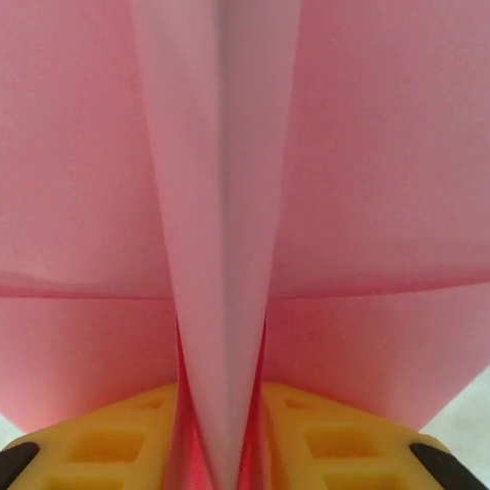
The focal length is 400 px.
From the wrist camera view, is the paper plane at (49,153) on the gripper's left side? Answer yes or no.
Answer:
Yes
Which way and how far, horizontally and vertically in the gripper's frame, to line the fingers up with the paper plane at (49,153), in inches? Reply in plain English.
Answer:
You'd move 1.3 inches left and 2.2 inches up.
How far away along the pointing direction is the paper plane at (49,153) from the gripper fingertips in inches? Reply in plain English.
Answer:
Approx. 0.3 inches.
